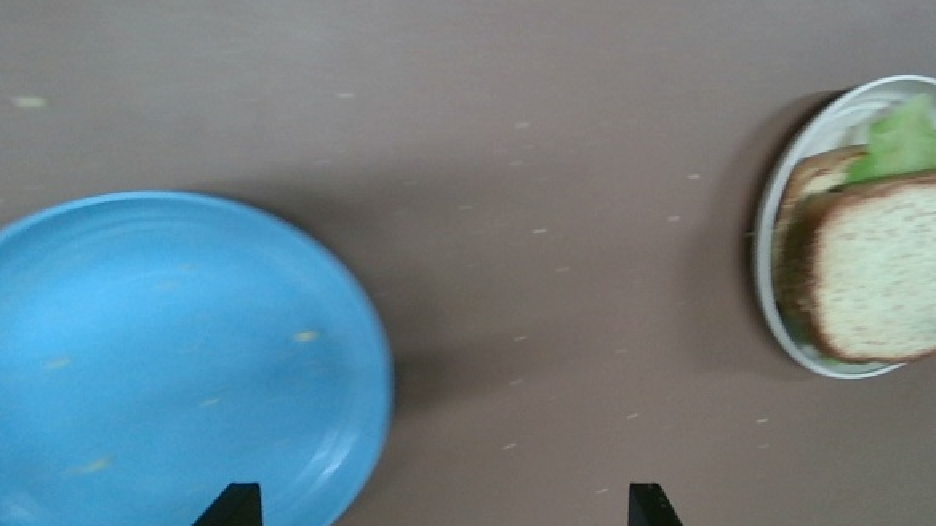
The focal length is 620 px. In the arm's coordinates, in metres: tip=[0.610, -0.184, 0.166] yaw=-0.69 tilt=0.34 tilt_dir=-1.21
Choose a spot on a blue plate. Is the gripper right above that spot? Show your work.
Blue plate: at (173, 349)
Going straight down, the gripper lands at: (373, 315)
Gap right in the picture ≈ -0.095 m
Gap up in the picture ≈ -0.011 m
Picture right, in the arm's axes = (cos(yaw), sin(yaw)) = (cos(-0.69), sin(-0.69)) = (0.771, -0.637)
Picture up, in the arm's axes = (-sin(yaw), cos(yaw)) = (0.637, 0.771)
Move = gap right × picture right + gap up × picture up = -0.095 × (0.771, -0.637) + (-0.011) × (0.637, 0.771) = (-0.080, 0.052) m
Goal = tip + move = (0.610, -0.184) + (-0.080, 0.052) = (0.530, -0.132) m
Distance to move = √((-0.080)² + 0.052²) = 0.095 m
Lined up (within 0.02 m)? 0.095 ≥ 0.02, so no
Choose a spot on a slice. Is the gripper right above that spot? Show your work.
Slice: at (888, 258)
Going straight down, the gripper lands at: (373, 315)
Gap right in the picture ≈ 0.299 m
Gap up in the picture ≈ 0.005 m
Picture right, in the arm's axes = (cos(yaw), sin(yaw)) = (cos(-0.69), sin(-0.69)) = (0.771, -0.637)
Picture up, in the arm's axes = (-sin(yaw), cos(yaw)) = (0.637, 0.771)
Move = gap right × picture right + gap up × picture up = 0.299 × (0.771, -0.637) + 0.005 × (0.637, 0.771) = (0.234, -0.187) m
Goal = tip + move = (0.610, -0.184) + (0.234, -0.187) = (0.844, -0.371) m
Distance to move = √(0.234² + (-0.187)²) = 0.300 m
Lined up (within 0.02 m)? 0.300 ≥ 0.02, so no
